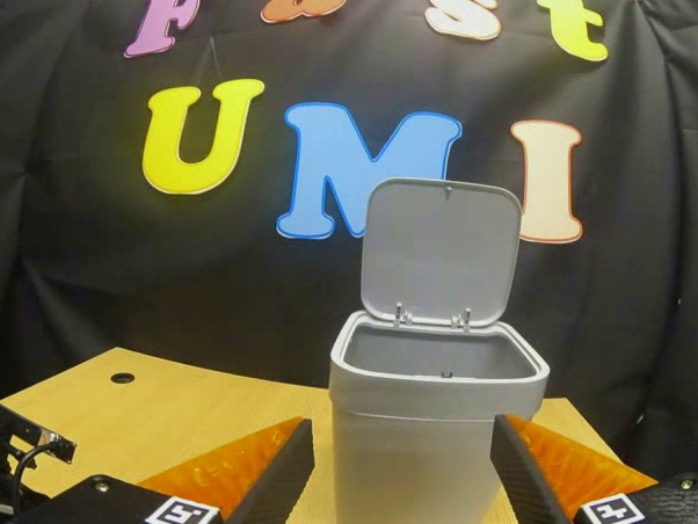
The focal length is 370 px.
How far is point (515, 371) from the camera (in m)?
0.399
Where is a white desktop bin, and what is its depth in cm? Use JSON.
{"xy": [437, 366], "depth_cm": 49.0}
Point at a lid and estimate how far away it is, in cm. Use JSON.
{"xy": [442, 233], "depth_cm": 45.3}
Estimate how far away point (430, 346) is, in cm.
48.3
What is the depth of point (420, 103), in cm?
68.8
